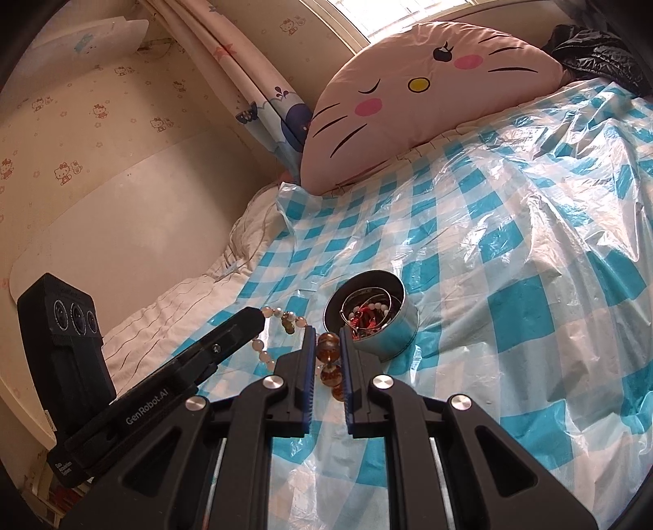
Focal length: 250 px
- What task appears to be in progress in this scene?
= The gripper appears to be handling a beaded bracelet beside a container of jewellery.
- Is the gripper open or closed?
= The gripper is nearly closed, with only a narrow gap between its fingertips.
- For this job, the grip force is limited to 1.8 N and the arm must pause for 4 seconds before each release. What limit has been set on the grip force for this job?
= The grip force is limited to 1.8 N.
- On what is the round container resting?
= On the checkered plastic sheet
- What's the front-to-back distance from the round metal tin at x=398, y=330 to the spot at x=233, y=133, relative to the camera? [mm]
= 939
- Camera-to-spot at x=413, y=372 range? [mm]
= 213
- Figure out the depth difference between the spot at x=334, y=90 and the closer white quilt at x=171, y=310
[mm]
= 208
